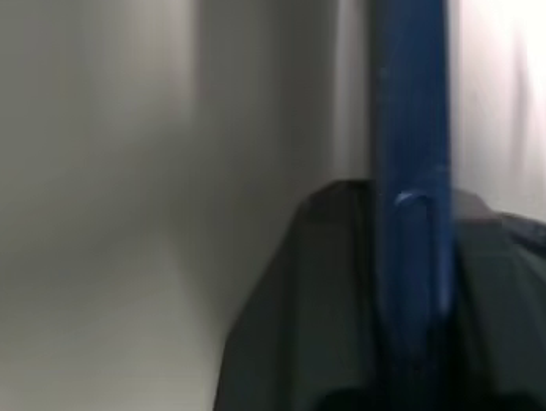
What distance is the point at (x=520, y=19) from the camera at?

About 19.7 cm.

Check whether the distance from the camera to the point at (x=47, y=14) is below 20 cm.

Yes.

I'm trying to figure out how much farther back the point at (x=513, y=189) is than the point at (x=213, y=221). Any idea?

About 9.8 cm.

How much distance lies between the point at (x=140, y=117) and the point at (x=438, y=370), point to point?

About 5.5 cm.

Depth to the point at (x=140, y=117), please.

About 9.3 cm.

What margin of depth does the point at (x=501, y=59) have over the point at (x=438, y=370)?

About 12.3 cm.

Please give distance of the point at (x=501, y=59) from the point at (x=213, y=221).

About 12.8 cm.

